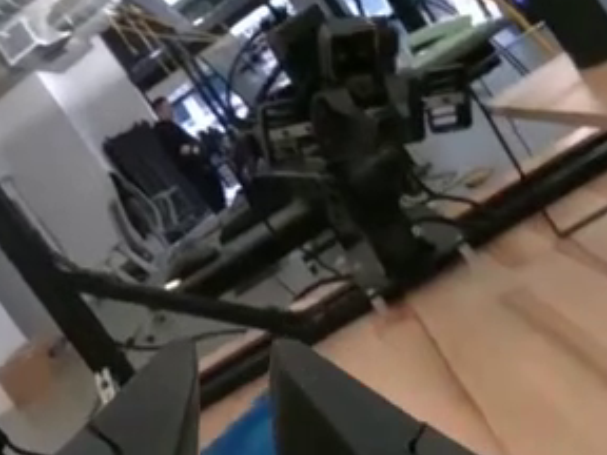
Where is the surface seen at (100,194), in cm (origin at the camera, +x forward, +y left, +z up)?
(510.5, 156.3, 25.2)

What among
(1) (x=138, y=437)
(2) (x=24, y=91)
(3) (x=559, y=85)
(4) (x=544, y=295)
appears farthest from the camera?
(2) (x=24, y=91)

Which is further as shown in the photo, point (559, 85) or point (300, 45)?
point (300, 45)

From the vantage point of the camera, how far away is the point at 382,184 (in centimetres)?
78.8

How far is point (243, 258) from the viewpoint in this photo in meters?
1.24

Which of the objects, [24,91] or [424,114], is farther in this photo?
[24,91]

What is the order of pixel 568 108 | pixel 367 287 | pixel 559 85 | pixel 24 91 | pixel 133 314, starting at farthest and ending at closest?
1. pixel 24 91
2. pixel 133 314
3. pixel 367 287
4. pixel 559 85
5. pixel 568 108

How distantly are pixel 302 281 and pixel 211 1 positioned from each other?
4559 millimetres

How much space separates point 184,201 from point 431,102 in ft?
14.68

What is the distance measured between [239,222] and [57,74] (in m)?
4.29

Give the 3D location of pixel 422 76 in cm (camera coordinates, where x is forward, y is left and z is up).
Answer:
(64.5, -10.2, 13.4)

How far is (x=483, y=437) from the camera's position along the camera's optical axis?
0.49 m

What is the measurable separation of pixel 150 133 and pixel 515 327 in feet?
15.30

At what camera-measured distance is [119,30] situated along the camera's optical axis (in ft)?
16.63

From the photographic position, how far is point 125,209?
496.6 centimetres

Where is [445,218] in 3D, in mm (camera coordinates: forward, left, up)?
(814, -154, 10)

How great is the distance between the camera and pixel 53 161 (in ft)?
16.46

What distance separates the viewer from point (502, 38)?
1.17m

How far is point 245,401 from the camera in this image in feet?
2.51

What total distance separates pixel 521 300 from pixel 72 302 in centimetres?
48.1

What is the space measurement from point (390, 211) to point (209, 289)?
0.52 metres

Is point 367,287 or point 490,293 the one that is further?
point 367,287

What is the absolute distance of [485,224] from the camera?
799 mm
